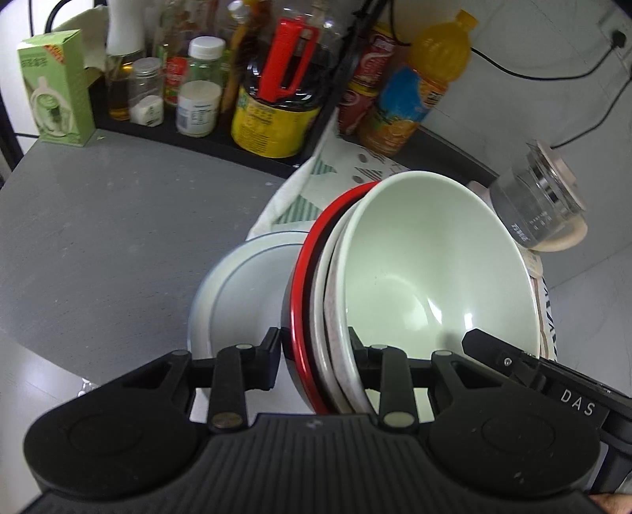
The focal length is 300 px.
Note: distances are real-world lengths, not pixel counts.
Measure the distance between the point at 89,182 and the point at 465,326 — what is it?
1.348ft

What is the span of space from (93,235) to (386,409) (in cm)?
32.1

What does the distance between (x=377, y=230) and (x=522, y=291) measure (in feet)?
0.340

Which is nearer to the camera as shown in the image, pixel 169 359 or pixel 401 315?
pixel 169 359

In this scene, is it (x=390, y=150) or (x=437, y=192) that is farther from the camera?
(x=390, y=150)

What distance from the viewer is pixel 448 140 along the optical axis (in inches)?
19.53

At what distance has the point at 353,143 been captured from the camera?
43.4cm

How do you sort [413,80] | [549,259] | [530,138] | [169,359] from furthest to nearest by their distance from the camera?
[549,259]
[530,138]
[413,80]
[169,359]

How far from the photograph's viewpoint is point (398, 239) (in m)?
0.176

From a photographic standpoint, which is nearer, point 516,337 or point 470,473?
point 470,473

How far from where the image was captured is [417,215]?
0.544 feet

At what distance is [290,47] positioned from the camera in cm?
21.7

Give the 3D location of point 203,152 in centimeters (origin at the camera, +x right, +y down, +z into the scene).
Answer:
(-13.9, -14.0, 33.8)

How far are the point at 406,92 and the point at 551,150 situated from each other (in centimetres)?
28.3

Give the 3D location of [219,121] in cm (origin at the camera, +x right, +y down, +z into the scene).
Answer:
(-12.3, -18.5, 33.9)

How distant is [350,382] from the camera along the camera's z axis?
92 mm

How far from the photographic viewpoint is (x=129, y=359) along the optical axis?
0.718 feet

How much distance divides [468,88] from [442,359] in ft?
1.631

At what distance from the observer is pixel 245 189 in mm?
339

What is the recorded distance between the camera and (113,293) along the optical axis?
23.7cm

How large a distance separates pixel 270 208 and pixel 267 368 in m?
0.232

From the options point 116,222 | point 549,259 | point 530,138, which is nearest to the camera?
point 116,222

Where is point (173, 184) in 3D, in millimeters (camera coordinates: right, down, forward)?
(-163, -92, 309)
